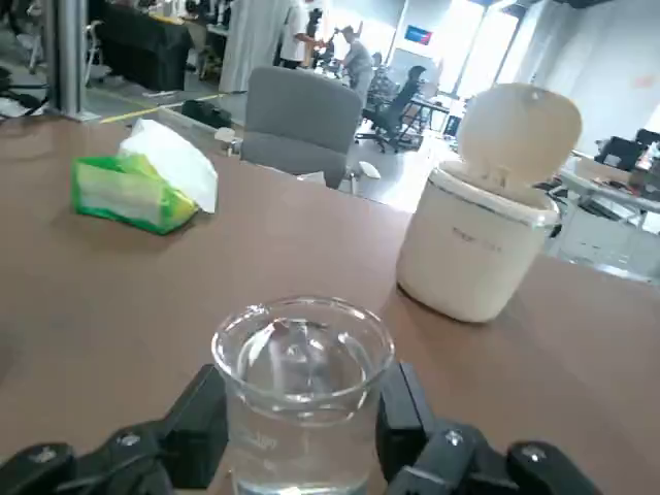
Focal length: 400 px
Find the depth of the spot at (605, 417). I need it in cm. 34.2cm
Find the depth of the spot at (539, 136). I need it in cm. 40.5cm
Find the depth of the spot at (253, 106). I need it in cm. 150.8cm
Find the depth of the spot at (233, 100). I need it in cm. 560.5cm
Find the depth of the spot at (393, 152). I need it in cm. 546.0cm
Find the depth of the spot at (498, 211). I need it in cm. 35.4cm
